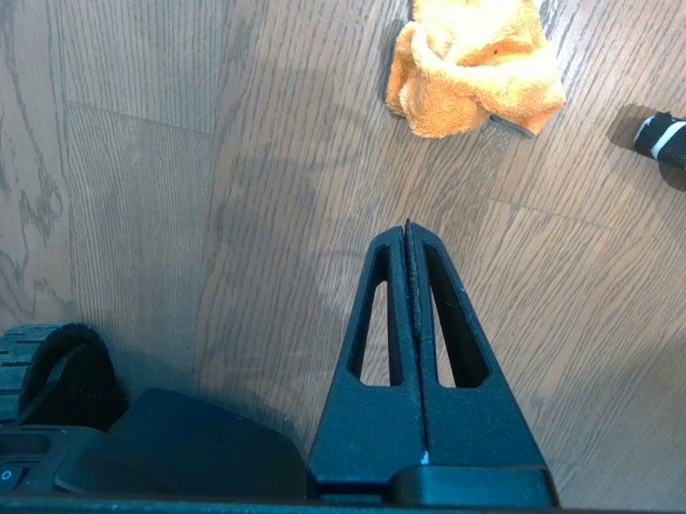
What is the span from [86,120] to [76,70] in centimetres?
4.0

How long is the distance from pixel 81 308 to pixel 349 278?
0.286 m

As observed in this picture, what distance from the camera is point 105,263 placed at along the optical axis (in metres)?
0.468

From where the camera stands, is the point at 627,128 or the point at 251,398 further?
the point at 251,398

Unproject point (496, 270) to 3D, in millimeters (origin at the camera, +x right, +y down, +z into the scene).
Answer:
(152, 13, 451)

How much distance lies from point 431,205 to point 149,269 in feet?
0.939

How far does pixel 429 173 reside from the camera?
410 mm

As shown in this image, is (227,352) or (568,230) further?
(227,352)

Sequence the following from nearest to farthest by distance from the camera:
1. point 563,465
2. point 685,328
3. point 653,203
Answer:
point 653,203 < point 685,328 < point 563,465

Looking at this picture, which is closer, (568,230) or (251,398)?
(568,230)

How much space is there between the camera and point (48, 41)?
0.379 metres

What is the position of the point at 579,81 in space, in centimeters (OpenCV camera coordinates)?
(19.7, -14.7, 37.1)

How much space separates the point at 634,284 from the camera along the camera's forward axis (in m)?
0.451

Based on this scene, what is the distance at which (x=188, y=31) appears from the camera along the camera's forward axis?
369mm

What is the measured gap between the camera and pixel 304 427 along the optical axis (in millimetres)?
556

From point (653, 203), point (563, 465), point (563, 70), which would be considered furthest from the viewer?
point (563, 465)

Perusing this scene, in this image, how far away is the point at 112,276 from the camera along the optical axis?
474mm

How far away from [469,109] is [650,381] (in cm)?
40.7

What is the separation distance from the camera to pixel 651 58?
360mm

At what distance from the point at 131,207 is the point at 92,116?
85mm

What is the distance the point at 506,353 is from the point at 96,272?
0.438 meters

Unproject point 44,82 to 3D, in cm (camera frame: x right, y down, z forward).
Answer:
(-25.0, -14.7, 39.4)

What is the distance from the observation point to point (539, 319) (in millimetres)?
474
